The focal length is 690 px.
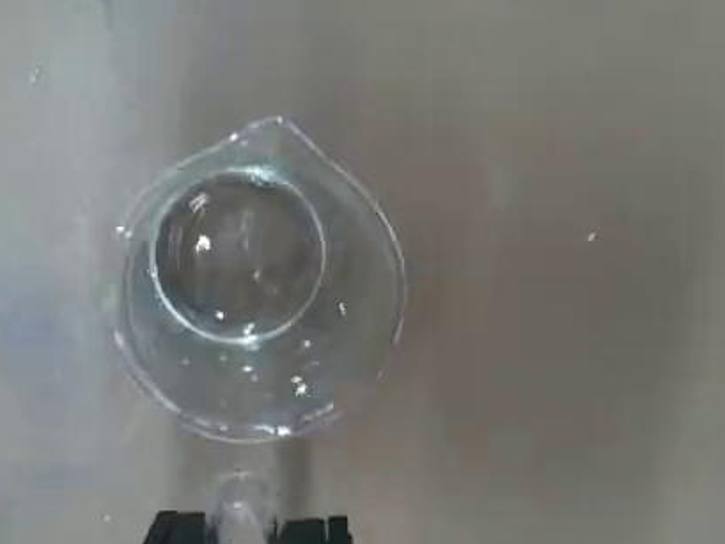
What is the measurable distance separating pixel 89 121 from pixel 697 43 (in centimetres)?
24.2

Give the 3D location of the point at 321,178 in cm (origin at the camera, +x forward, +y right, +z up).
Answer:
(27.1, -1.6, 3.6)

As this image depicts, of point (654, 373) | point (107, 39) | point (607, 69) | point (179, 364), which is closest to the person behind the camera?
point (107, 39)

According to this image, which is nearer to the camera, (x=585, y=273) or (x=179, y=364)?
(x=179, y=364)

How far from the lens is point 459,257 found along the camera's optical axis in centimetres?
28.9

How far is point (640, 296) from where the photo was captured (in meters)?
0.31

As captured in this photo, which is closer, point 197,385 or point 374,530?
point 197,385

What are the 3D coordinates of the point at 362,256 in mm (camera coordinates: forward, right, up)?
(279, -1, 6)

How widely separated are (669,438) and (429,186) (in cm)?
16.5

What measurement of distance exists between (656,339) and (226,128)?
20.7 cm

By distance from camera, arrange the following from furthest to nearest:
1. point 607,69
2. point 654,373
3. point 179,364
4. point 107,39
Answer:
point 654,373 > point 607,69 > point 179,364 > point 107,39

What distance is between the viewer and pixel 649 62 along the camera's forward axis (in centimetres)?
29.4

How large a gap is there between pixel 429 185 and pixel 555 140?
0.06 meters

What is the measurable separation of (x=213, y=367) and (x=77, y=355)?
5.4 centimetres

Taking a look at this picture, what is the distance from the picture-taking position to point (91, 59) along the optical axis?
0.25m

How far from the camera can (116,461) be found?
27.0 cm

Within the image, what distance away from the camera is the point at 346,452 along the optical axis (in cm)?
29.1

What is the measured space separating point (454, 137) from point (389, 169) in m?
0.03

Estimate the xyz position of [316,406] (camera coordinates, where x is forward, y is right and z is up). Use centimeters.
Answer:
(28.4, -2.0, -5.7)

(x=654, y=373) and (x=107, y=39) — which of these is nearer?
(x=107, y=39)

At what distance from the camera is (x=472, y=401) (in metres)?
0.30

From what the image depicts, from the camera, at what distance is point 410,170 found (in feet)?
0.92

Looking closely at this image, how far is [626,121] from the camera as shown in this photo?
0.30 metres
